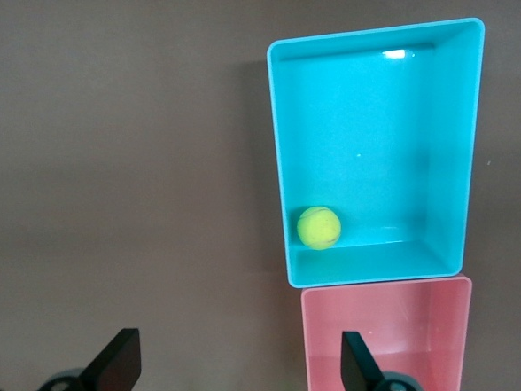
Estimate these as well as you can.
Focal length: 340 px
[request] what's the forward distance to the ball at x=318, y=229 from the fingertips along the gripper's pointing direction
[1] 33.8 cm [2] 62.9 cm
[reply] [1]
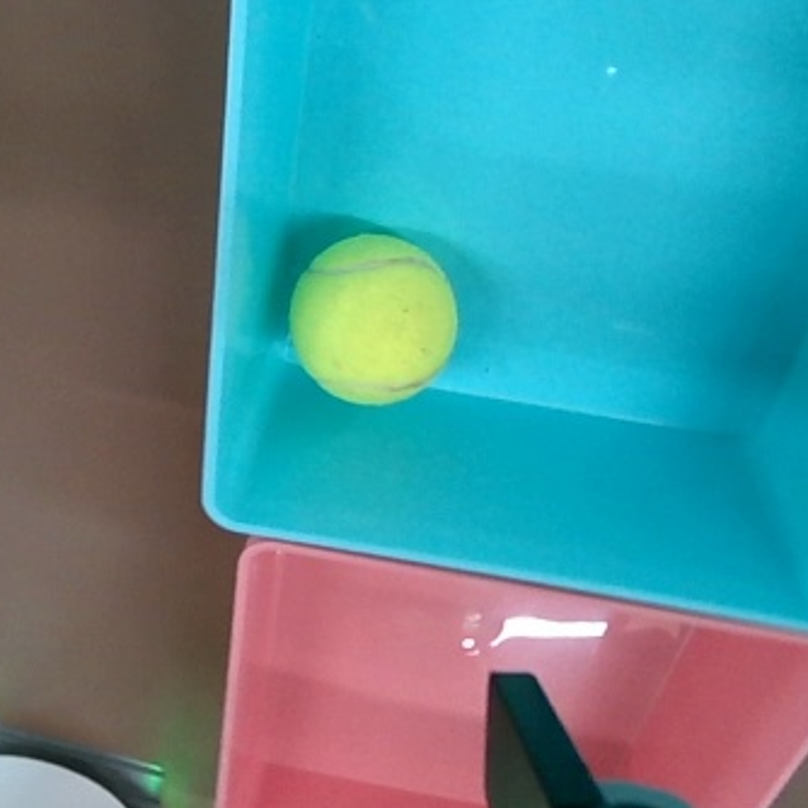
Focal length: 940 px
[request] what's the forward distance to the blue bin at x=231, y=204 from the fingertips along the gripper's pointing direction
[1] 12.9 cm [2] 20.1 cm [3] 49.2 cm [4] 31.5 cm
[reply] [1]
